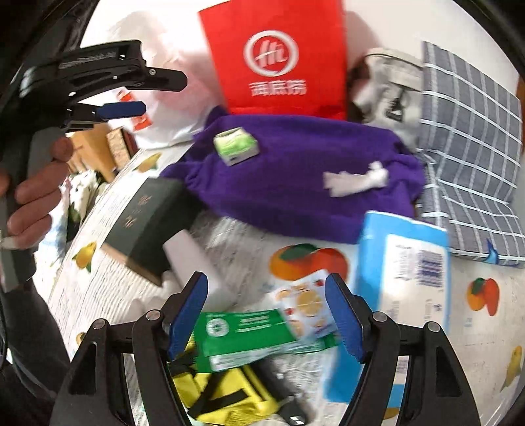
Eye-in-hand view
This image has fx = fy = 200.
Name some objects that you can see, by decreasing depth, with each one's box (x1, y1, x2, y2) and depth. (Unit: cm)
small green white box: [214, 127, 259, 166], 30.6 cm
purple cloth: [160, 108, 425, 243], 26.4 cm
crumpled white tissue: [323, 161, 388, 197], 24.4 cm
white plastic bag: [349, 48, 423, 152], 23.7 cm
dark green box: [101, 178, 202, 286], 20.4 cm
white orange packet: [271, 269, 337, 340], 16.9 cm
green packet: [194, 310, 338, 373], 14.1 cm
blue white box: [325, 211, 451, 408], 12.4 cm

